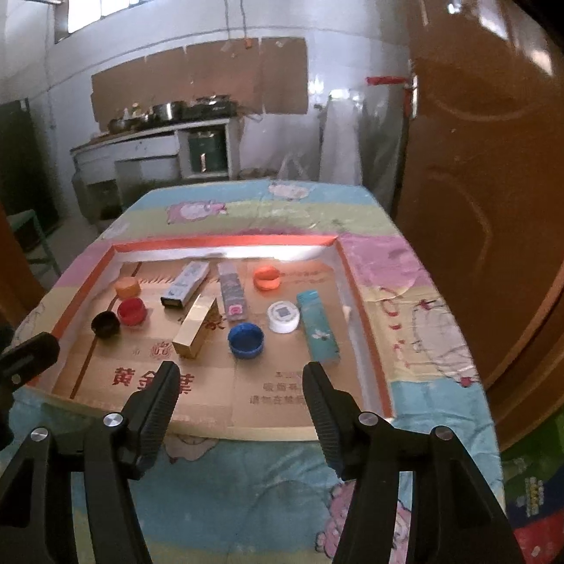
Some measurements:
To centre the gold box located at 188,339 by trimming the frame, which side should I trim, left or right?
right

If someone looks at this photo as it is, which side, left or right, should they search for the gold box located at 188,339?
left

